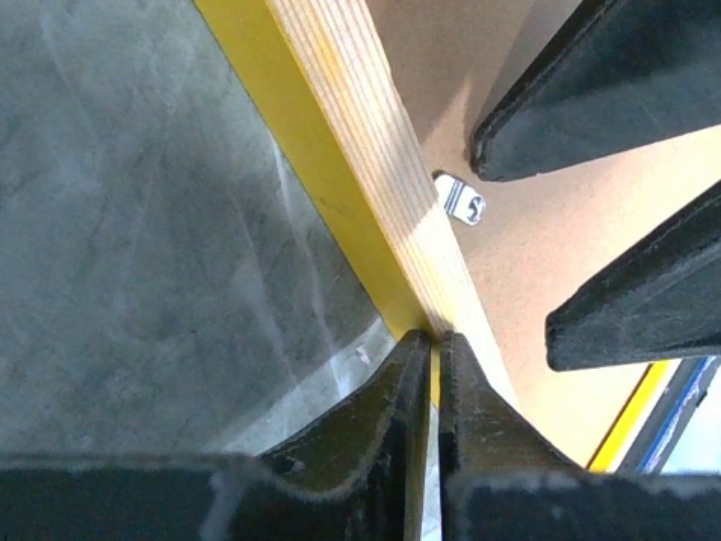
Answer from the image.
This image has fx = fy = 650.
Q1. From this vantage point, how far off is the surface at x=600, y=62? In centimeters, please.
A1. I'd estimate 12.1 cm.

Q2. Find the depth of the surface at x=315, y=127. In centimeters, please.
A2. Depth: 10.6 cm.

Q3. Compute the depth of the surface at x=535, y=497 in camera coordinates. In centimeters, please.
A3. That's 3.2 cm.

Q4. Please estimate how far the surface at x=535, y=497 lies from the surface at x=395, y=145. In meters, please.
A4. About 0.086 m apart.

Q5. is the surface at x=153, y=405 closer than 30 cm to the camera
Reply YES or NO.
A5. YES

